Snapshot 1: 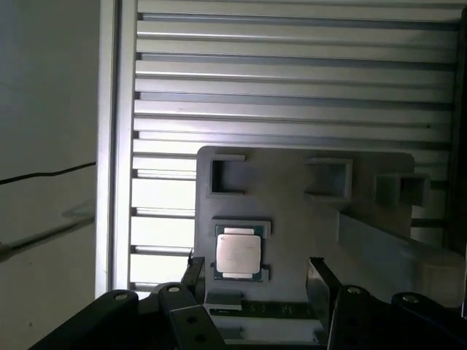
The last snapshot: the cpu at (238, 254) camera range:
10.8 in
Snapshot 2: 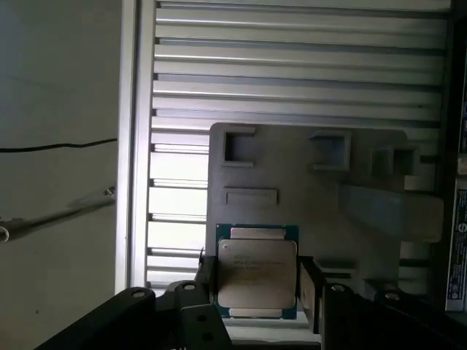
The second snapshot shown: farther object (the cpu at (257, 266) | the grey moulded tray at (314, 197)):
The grey moulded tray
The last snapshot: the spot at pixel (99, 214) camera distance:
45.7 in
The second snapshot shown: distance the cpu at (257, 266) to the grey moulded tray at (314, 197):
7.1 in
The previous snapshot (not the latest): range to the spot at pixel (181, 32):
11.4 in
